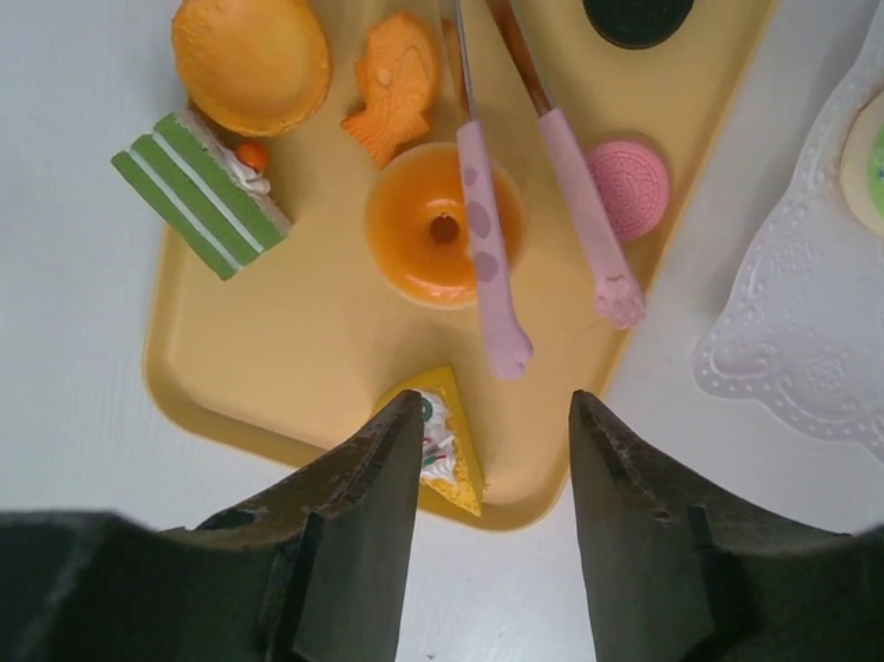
With y pointing up, when moving the mouse from the black round near (x=650, y=28) to the pink round near (x=629, y=172), is the vertical offset negative or positive?
(A) positive
(B) negative
Answer:
(B)
Were the pink round near (x=629, y=172) moved across to the gripper's other side, would it appear right of the gripper in the image?
(A) yes
(B) no
Answer:
(B)
